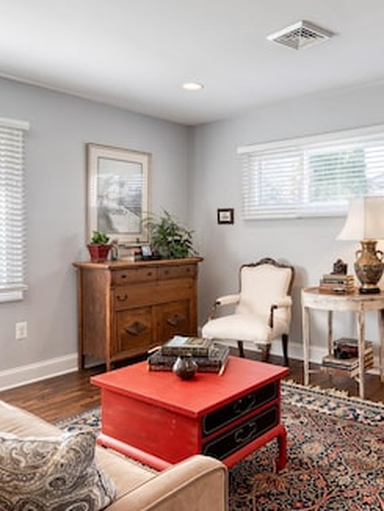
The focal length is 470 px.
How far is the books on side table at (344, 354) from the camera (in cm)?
346.7
